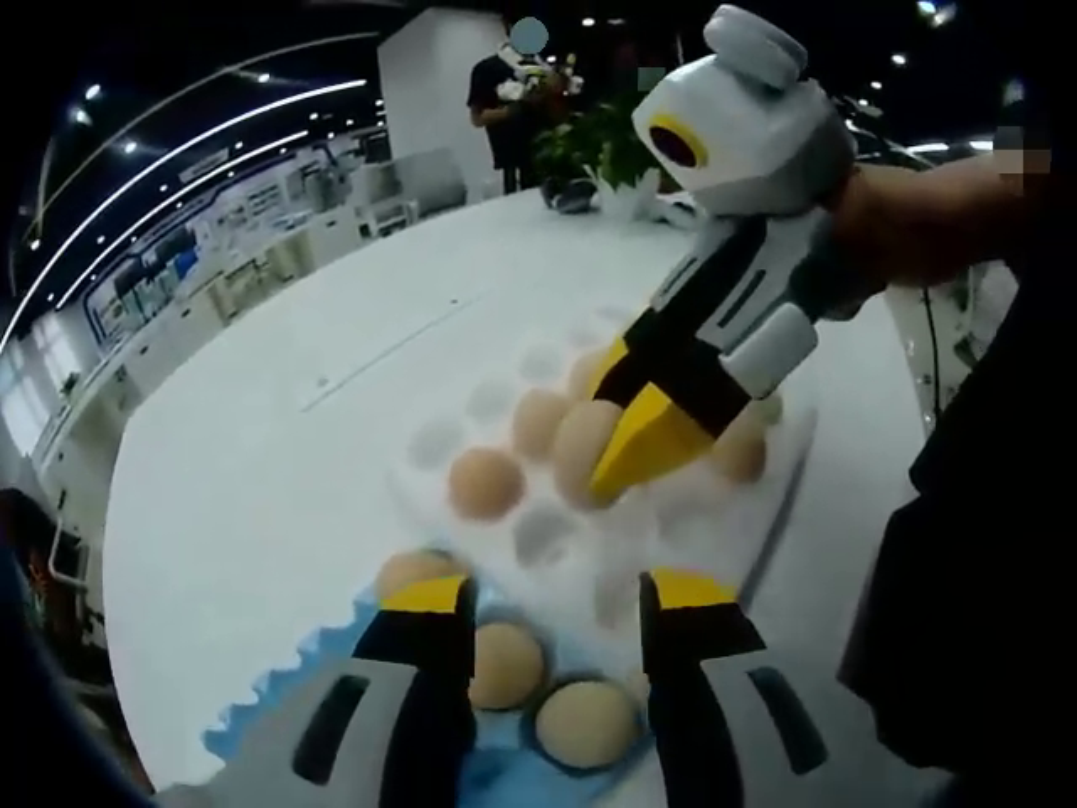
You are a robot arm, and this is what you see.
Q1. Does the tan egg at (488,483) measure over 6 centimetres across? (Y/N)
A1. N

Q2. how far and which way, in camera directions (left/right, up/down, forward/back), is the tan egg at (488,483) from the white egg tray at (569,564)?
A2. Left 4.1 centimetres, then up 3.6 centimetres, then forward 2.1 centimetres

